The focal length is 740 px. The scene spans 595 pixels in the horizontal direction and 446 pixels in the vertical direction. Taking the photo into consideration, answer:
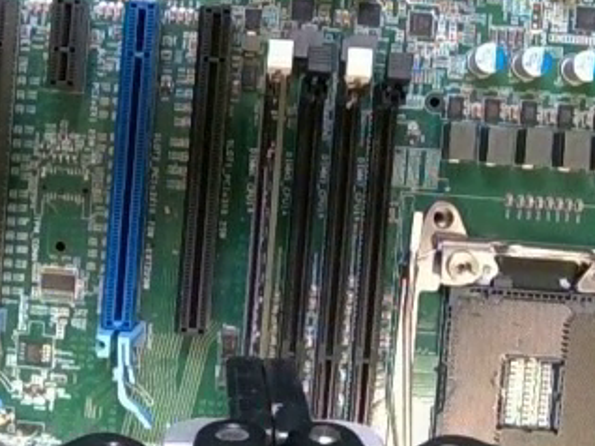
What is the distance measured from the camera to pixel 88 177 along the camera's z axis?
20.5cm

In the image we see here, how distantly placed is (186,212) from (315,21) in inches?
2.57

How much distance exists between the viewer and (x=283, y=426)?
125 millimetres

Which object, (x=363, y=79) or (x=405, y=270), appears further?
(x=405, y=270)

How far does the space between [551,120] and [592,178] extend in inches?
0.79

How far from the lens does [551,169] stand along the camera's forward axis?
21.6 centimetres

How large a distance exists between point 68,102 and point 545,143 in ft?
0.44

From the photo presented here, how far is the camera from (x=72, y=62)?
194 mm

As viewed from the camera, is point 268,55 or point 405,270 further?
point 405,270

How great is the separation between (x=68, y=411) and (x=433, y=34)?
0.491ft

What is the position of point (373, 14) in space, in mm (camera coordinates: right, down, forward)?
(21, -59, 209)

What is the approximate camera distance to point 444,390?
21.7cm

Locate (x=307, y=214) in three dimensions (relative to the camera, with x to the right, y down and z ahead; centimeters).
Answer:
(0.3, -0.3, 20.8)

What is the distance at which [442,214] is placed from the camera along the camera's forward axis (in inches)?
8.47

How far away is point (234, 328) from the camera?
0.696ft

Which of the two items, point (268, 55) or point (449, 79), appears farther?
point (449, 79)

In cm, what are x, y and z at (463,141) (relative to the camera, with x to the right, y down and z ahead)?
(4.5, -2.3, 20.9)

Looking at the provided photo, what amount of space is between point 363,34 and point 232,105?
41 mm

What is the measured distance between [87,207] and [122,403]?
5.5 centimetres

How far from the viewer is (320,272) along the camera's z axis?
21.1cm

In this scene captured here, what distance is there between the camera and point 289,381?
5.71 inches
